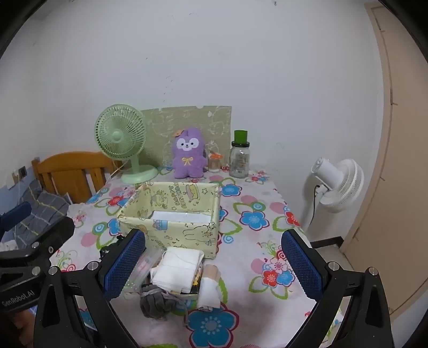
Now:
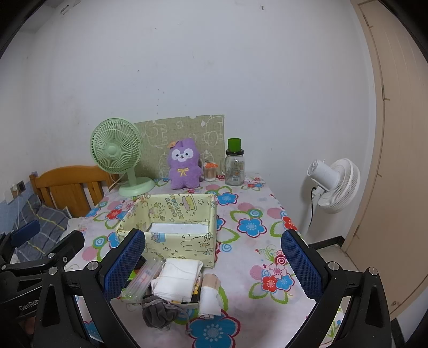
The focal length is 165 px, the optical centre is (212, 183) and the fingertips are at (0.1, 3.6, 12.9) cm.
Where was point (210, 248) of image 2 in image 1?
[213, 238]
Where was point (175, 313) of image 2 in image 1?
[173, 304]
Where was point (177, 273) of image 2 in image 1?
[178, 262]
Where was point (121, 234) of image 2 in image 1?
[122, 220]
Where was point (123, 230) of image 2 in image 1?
[124, 216]
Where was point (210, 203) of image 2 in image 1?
[215, 192]
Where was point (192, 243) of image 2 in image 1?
[194, 232]
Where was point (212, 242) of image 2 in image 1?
[215, 233]
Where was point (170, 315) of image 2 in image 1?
[168, 305]
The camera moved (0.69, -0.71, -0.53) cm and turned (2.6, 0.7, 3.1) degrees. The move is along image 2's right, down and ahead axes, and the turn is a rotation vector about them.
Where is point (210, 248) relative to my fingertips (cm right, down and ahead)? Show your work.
In image 1: (213, 238)
Lens distortion: small
Corrected for the turn = (213, 238) rotated by (-2.6, -0.7, -3.1) degrees = (214, 246)
Shift in x = 214 - 210 = 4 px, too small to triangulate
Estimated depth ~ 28.5 cm
Right of the camera ~ -0.4 cm
Down from the camera ~ 11.9 cm
Offset = (right, down, depth) - fingertips = (-0.4, 11.9, 28.5) - (0.1, 3.6, 12.9) = (-0.5, 8.3, 15.6) cm
If I closed now, would that point be between the fingertips? no
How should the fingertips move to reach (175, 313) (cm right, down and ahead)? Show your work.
In image 1: (173, 304)
Lens distortion: too large to triangulate
Estimated depth ~ 20.2 cm
Right of the camera ~ -6.2 cm
Down from the camera ~ 21.2 cm
Offset = (right, down, depth) - fingertips = (-6.2, 21.2, 20.2) - (0.1, 3.6, 12.9) = (-6.3, 17.6, 7.3) cm
If I closed now, would that point be between the fingertips? no
